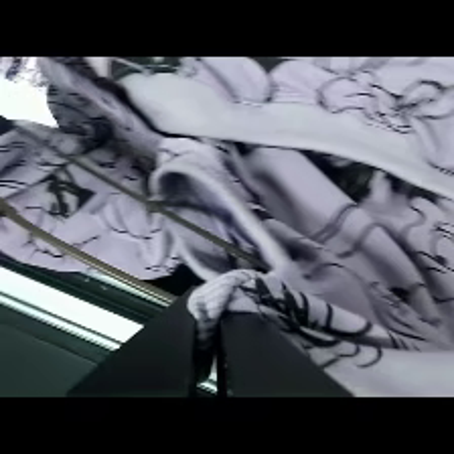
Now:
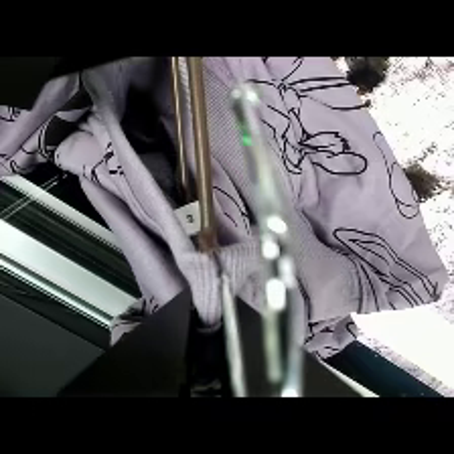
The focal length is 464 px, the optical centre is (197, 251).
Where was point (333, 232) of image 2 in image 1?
out of view
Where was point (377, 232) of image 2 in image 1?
out of view
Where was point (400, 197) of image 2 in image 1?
out of view
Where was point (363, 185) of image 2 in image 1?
out of view
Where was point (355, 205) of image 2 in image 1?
out of view
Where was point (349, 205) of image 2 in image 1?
out of view
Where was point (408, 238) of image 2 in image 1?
out of view
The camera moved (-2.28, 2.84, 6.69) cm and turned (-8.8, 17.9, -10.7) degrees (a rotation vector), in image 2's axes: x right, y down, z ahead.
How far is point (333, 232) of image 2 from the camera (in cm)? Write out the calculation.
In image 1: out of view, so can't triangulate
Depth by eye ≈ 38.9 cm
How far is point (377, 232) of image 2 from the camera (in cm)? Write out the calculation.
In image 1: out of view, so can't triangulate
Depth by eye ≈ 39.0 cm
